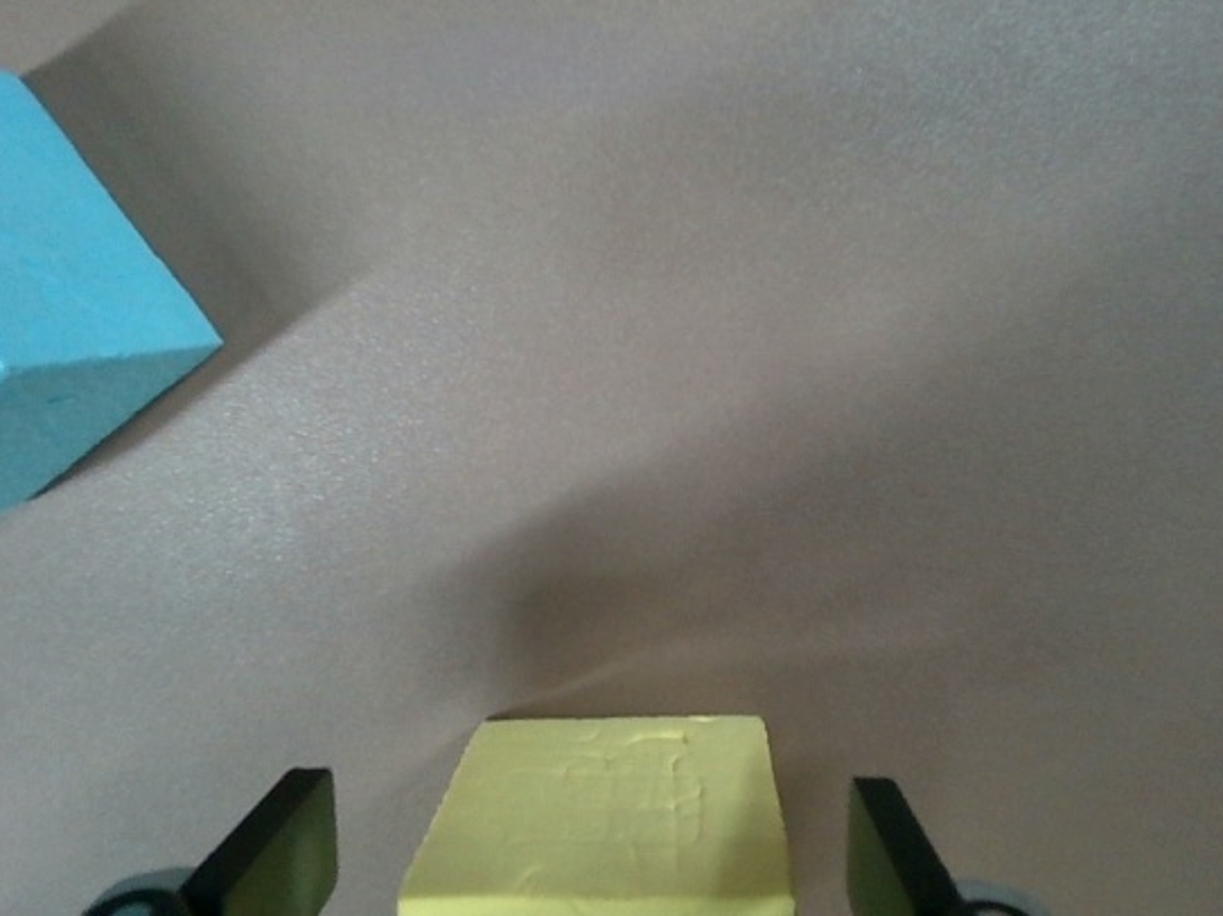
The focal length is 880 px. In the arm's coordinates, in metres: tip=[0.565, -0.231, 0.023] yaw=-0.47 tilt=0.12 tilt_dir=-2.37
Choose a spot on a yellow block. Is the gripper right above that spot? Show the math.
Yellow block: at (599, 878)
Where the gripper would land: (593, 823)
Gap right in the picture ≈ 0.003 m
Gap up in the picture ≈ 0.003 m
Picture right, in the arm's axes = (cos(yaw), sin(yaw)) = (cos(-0.47), sin(-0.47)) = (0.892, -0.453)
Picture up, in the arm's axes = (-sin(yaw), cos(yaw)) = (0.453, 0.892)
Move = gap right * picture right + gap up * picture up = 0.003 * (0.892, -0.453) + 0.003 * (0.453, 0.892) = (0.004, 0.001) m
Target = tip + move = (0.565, -0.231) + (0.004, 0.001) = (0.569, -0.230) m
Distance to move = sqrt(0.004^2 + 0.001^2) = 0.004 m
Lined up (within 0.02 m)? 0.004 < 0.02, so yes
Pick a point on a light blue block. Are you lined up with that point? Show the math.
Light blue block: at (57, 326)
Where the gripper would land: (593, 823)
Gap right in the picture ≈ -0.078 m
Gap up in the picture ≈ 0.094 m
Picture right, in the arm's axes = (cos(yaw), sin(yaw)) = (cos(-0.47), sin(-0.47)) = (0.892, -0.453)
Picture up, in the arm's axes = (-sin(yaw), cos(yaw)) = (0.453, 0.892)
Move = gap right * picture right + gap up * picture up = -0.078 * (0.892, -0.453) + 0.094 * (0.453, 0.892) = (-0.027, 0.119) m
Target = tip + move = (0.565, -0.231) + (-0.027, 0.119) = (0.538, -0.112) m
Distance to move = sqrt((-0.027)^2 + 0.119^2) = 0.122 m
Lined up (within 0.02 m)? 0.122 >= 0.02, so no
